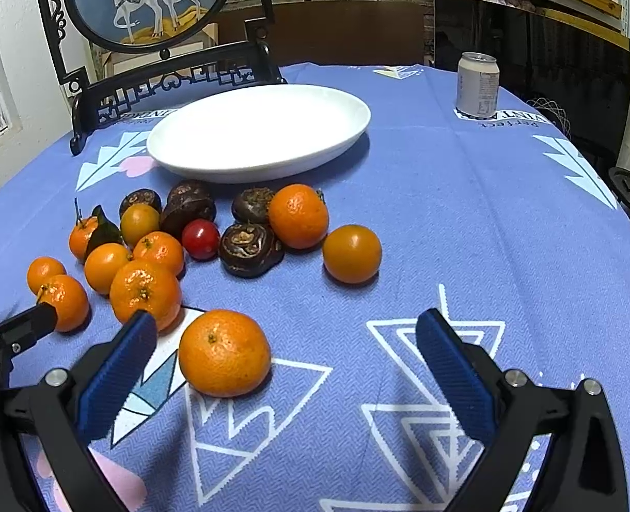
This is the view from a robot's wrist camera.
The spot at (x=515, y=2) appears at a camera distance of 76.7 centimetres.
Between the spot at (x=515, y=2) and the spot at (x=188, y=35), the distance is 127.3 centimetres.
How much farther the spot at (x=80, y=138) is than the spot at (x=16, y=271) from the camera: 18.6 centimetres.
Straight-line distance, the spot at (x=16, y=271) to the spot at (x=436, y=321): 35.7 centimetres.
